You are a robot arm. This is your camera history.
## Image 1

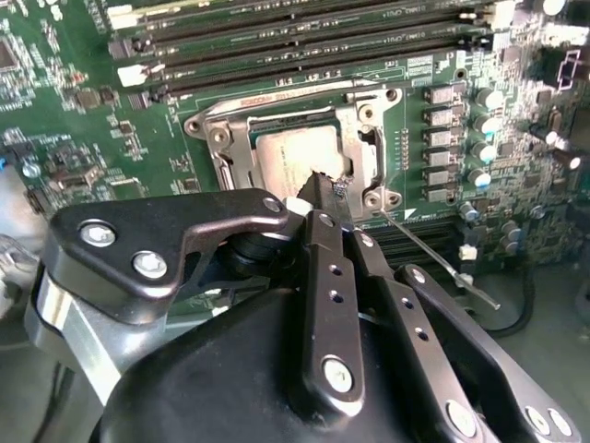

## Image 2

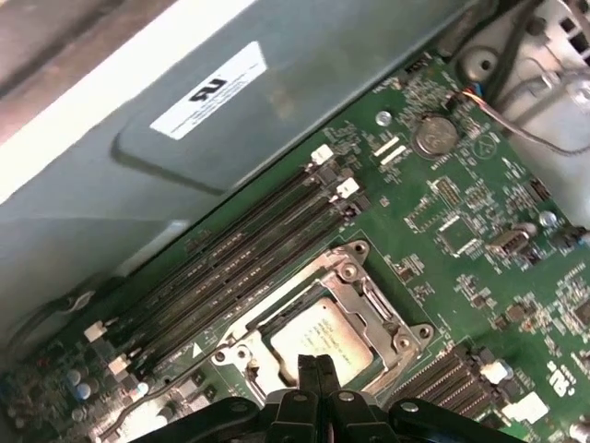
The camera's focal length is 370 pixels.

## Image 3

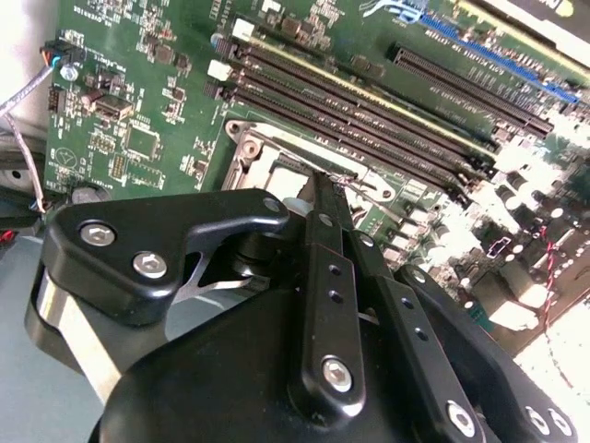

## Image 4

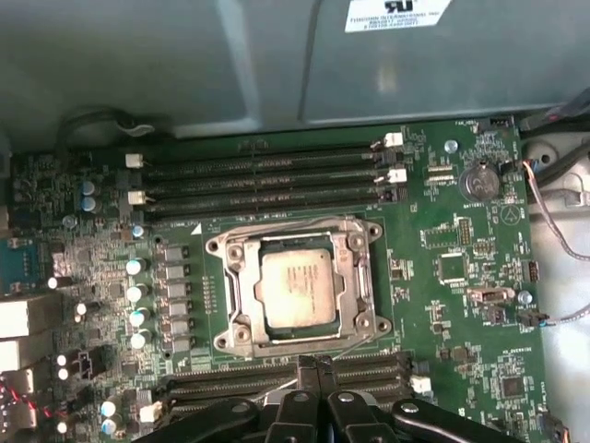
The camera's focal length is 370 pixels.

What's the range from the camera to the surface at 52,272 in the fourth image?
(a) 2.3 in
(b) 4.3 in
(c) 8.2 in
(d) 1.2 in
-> (c)
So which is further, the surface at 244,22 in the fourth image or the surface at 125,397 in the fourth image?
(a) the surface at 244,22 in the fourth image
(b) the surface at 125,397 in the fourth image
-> (b)
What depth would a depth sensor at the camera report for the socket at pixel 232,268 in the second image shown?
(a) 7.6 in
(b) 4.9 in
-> (a)
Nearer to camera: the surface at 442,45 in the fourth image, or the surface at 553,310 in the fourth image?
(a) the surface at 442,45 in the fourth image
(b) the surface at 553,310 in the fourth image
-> (a)
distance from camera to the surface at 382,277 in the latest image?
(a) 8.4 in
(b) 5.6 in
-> (a)
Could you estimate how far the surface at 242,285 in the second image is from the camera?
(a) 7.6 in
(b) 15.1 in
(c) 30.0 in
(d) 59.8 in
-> (a)
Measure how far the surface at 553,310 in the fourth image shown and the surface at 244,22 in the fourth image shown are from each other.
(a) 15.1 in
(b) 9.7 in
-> (b)
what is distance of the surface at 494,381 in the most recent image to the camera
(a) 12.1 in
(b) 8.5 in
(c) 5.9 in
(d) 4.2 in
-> (b)
